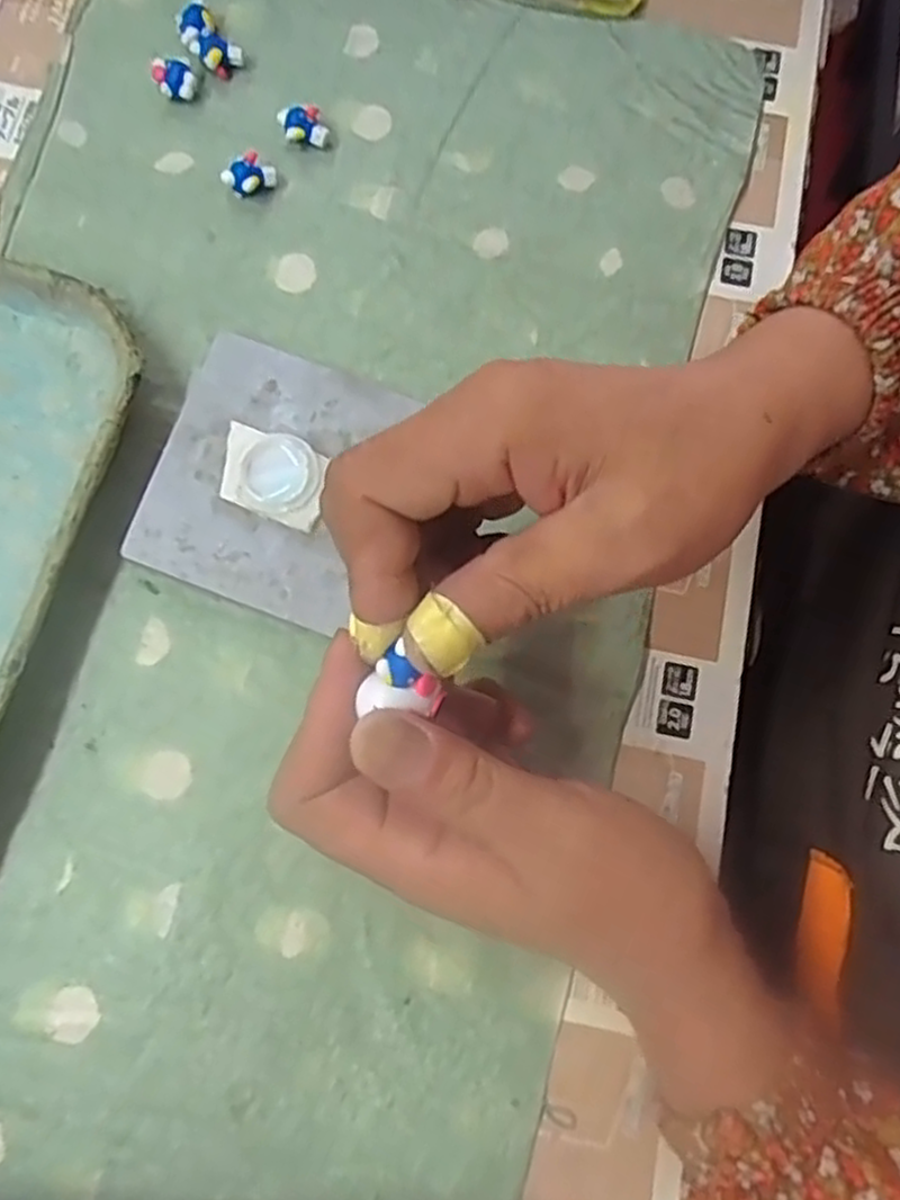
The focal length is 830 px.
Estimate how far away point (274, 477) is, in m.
0.306
